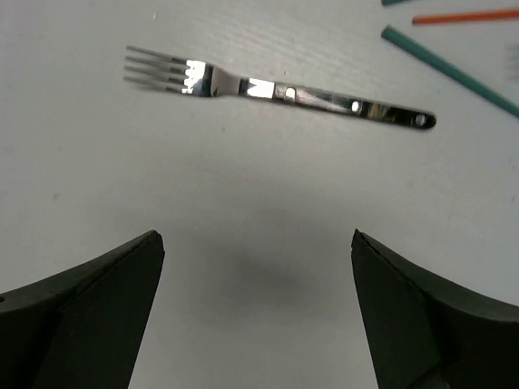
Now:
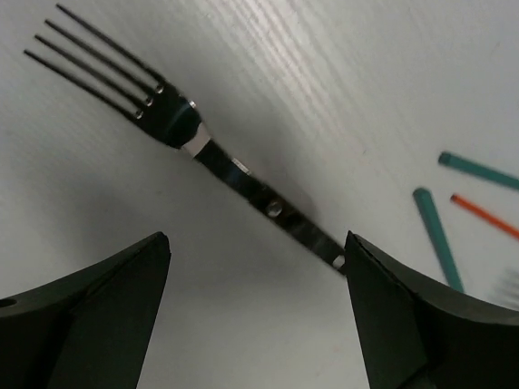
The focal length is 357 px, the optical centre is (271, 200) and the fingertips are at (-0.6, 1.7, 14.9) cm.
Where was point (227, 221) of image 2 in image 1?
[270, 122]
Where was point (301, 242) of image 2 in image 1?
[319, 106]
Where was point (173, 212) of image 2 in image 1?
[236, 136]
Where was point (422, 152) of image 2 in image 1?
[368, 6]
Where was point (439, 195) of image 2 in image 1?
[402, 26]
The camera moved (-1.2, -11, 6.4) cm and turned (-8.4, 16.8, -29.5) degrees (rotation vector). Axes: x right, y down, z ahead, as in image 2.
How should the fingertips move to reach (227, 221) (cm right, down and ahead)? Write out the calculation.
Match in image 1: (270, 122)
Lens distortion: small
Without the rotation = (270, 122) rotated by (8.4, -16.8, 29.5) degrees = (221, 47)
Shift in y = 47 - 221 = -174 px
Pixels from centre = 47 - 200 = -153 px
Depth = (focal length * move down - pixels from centre * move ahead) / shift = (357 * (-11) - (-153) * 6.4) / (-174) = (-3927 - (-979.2)) / (-174) = -2947.8 / (-174) = 16.9 cm
Right of the camera = (x - centre x) * depth / focal length = (227 - 271) * 16.9 / 357 = -2.1 cm
Down from the camera = (y - centre y) * depth / focal length = (221 - 200) * 16.9 / 357 = 1.0 cm
From the fingertips = (right, down, depth) - fingertips = (-2.1, 1.0, 16.9) - (-0.6, 1.7, 14.9) = (-1.5, -0.7, 2.0) cm
Between the fingers? no
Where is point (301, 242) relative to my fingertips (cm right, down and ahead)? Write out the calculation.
Match in image 1: (319, 106)
Lens distortion: small
Without the rotation = (319, 106) rotated by (8.4, -16.8, 29.5) degrees = (273, 62)
Shift in y = 62 - 242 = -180 px
Pixels from centre = 62 - 200 = -138 px
Depth = (focal length * move down - pixels from centre * move ahead) / shift = (357 * (-11) - (-138) * 6.4) / (-180) = (-3927 - (-883.2)) / (-180) = -3043.8 / (-180) = 16.9 cm
Right of the camera = (x - centre x) * depth / focal length = (301 - 271) * 16.9 / 357 = 1.4 cm
Down from the camera = (y - centre y) * depth / focal length = (242 - 200) * 16.9 / 357 = 2.0 cm
From the fingertips = (right, down, depth) - fingertips = (1.4, 2.0, 16.9) - (-0.6, 1.7, 14.9) = (2.0, 0.3, 2.0) cm
Between the fingers? maybe
